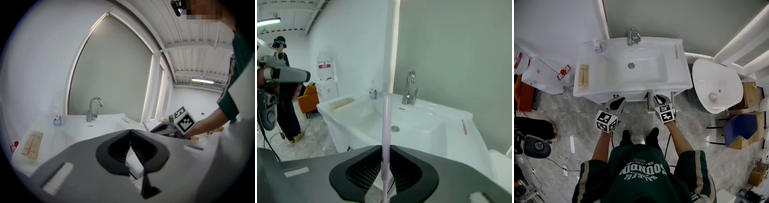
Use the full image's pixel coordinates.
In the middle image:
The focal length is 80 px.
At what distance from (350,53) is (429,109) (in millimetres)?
1036

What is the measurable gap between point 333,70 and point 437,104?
4.976ft

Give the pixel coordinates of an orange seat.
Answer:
(310, 97)

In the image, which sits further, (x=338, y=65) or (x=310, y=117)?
(x=310, y=117)

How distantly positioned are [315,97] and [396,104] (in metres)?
2.02

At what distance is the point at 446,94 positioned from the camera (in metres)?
0.59

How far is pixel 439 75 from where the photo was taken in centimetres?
59.3

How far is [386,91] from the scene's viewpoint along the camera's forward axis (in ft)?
2.72

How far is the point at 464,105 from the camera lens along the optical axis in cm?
52.1

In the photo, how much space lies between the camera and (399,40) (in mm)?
703

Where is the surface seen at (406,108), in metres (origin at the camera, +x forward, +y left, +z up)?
(0.586, -0.159, -0.053)

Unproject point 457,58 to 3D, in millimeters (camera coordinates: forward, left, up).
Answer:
(474, -550, 337)

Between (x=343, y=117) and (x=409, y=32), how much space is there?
2.913 feet

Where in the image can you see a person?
(285, 111)

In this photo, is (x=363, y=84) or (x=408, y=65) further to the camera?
(x=363, y=84)

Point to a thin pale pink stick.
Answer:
(387, 127)

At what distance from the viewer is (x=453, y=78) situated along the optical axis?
0.53 meters

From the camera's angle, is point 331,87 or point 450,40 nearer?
point 450,40

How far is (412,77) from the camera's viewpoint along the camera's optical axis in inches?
17.39

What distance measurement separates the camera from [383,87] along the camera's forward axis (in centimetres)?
77.8
